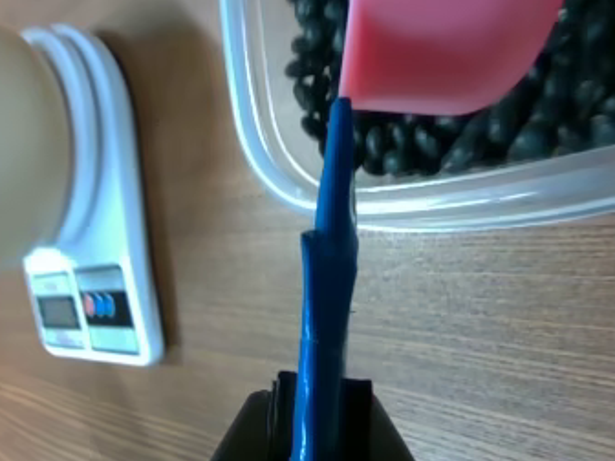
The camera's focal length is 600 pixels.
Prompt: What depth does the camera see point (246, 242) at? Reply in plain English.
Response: Somewhere near 11.9 inches.

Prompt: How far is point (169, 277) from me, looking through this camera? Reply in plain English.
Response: That's 14.0 inches.

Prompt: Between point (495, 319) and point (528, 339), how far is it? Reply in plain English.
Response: Close to 0.5 inches.

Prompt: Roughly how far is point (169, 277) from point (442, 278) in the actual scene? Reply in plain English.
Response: approx 7.3 inches

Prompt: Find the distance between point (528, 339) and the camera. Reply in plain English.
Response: I'd say 8.0 inches.

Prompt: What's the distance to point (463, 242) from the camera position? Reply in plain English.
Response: Point (463, 242) sits about 8.5 inches away.

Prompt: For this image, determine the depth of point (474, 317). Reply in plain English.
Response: It's 8.5 inches away.

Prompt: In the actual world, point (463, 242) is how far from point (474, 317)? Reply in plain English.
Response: Estimated: 1.1 inches.

